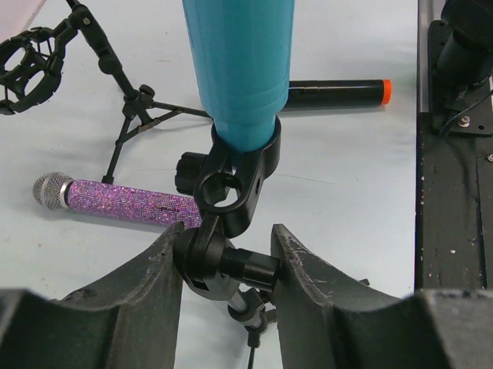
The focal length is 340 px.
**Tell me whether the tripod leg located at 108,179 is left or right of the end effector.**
Should be left.

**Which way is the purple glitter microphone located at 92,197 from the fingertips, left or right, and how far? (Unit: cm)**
Best guess: 17.5cm to the left.

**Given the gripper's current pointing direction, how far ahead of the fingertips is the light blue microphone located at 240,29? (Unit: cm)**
1.3cm in the pointing direction.

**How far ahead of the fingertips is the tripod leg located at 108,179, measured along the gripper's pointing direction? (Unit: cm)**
I'd say 22.2cm.

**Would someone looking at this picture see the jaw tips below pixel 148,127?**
Yes.

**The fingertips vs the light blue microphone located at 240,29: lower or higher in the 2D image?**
The fingertips are lower in the 2D image.

